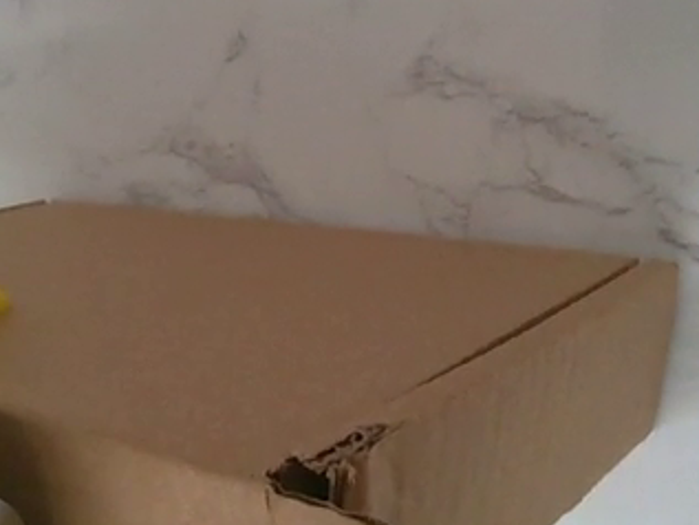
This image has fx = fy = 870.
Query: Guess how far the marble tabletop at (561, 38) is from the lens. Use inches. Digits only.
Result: 10.5
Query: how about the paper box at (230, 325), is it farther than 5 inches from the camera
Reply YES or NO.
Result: YES.
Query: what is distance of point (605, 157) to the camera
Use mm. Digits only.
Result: 260
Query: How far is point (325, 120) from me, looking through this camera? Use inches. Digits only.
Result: 12.5
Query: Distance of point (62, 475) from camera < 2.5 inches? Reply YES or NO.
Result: NO.
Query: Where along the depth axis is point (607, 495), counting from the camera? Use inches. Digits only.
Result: 10.3
